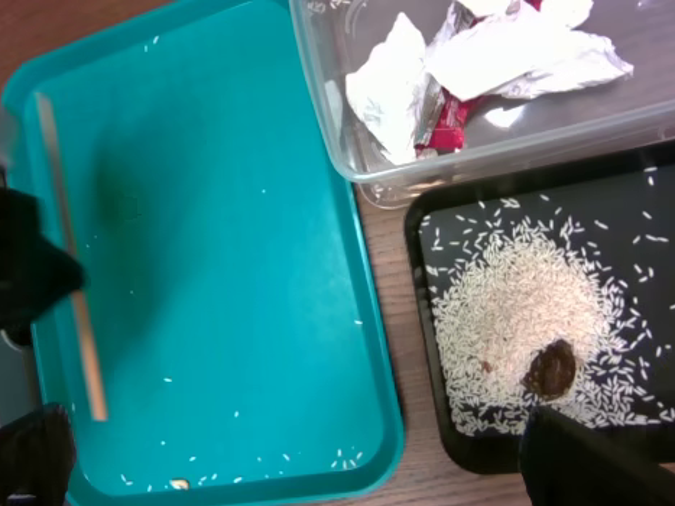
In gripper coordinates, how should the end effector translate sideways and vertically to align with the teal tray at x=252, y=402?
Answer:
Left by 36 millimetres, down by 191 millimetres.
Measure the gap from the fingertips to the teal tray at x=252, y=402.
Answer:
295 millimetres.
